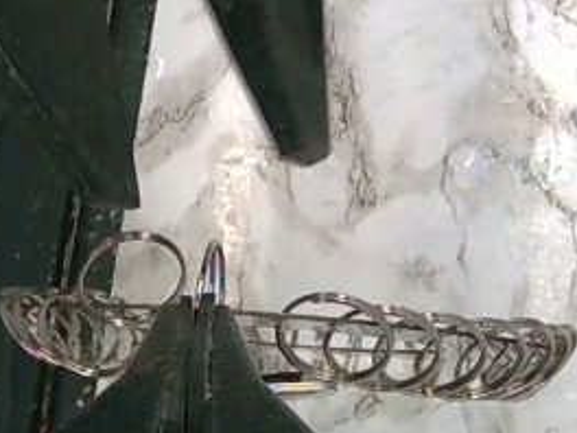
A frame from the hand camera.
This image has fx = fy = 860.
What's the camera depth reading for the surface at (84,241)? Answer in a sentence. The range from the camera to the surface at (84,241) is 408 mm.
Is distance camera to the surface at (446,412) smaller than 800 mm? (yes/no) yes
Can you tell if the surface at (156,368) is closer to the camera than the surface at (40,390)? (yes/no) yes
Tell me the distance from the viewpoint to the surface at (538,169). Answer in a sentence. The photo places the surface at (538,169) at a depth of 379 mm.
